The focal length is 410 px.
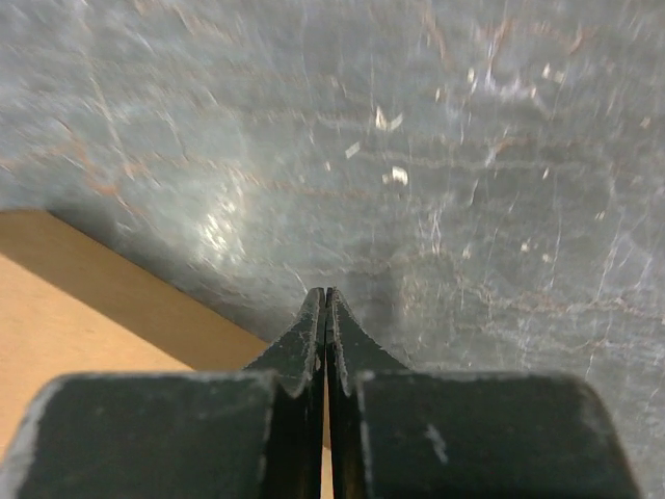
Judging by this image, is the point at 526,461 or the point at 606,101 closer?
the point at 526,461

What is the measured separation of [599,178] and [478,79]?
0.067m

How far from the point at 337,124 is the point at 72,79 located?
0.400 ft

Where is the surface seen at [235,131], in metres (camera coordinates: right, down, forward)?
(-0.042, -0.053, 0.180)

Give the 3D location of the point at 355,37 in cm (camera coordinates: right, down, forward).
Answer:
(1.1, -9.1, 17.3)

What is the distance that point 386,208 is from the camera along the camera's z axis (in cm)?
18.1

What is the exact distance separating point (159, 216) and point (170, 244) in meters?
0.014

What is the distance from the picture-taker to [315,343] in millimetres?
96

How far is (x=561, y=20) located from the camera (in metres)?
0.167

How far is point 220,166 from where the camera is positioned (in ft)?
0.599

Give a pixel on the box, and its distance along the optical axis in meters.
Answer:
(73,301), 0.139 meters

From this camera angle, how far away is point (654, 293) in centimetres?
17.8

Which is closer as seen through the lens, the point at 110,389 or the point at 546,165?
the point at 110,389

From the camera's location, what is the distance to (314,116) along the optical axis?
178 mm

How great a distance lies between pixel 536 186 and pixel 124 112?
0.612ft

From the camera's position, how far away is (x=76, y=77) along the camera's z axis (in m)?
0.182

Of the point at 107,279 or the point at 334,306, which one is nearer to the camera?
the point at 334,306

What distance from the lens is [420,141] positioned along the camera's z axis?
17.6 cm
